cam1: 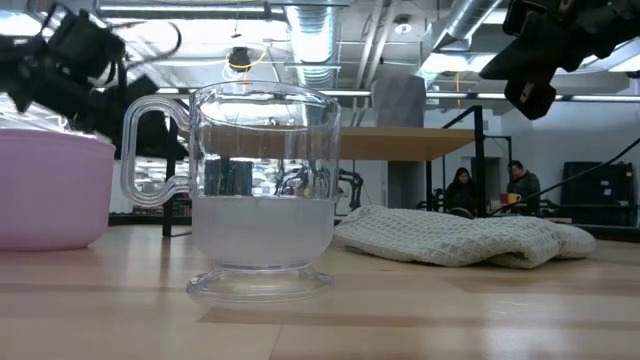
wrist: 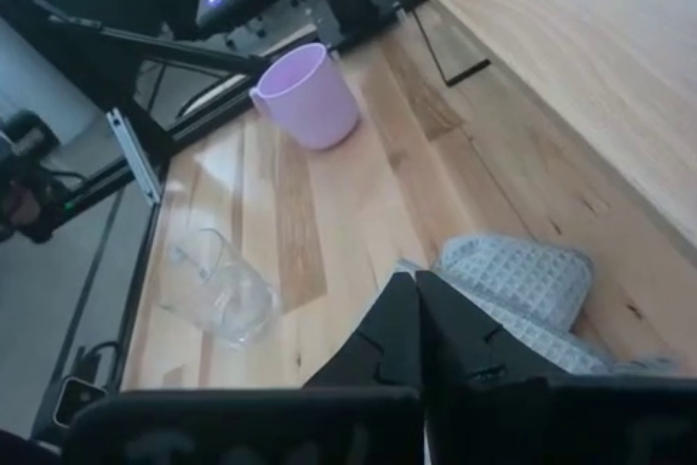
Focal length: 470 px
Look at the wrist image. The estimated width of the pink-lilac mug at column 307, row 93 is 0.117 m.
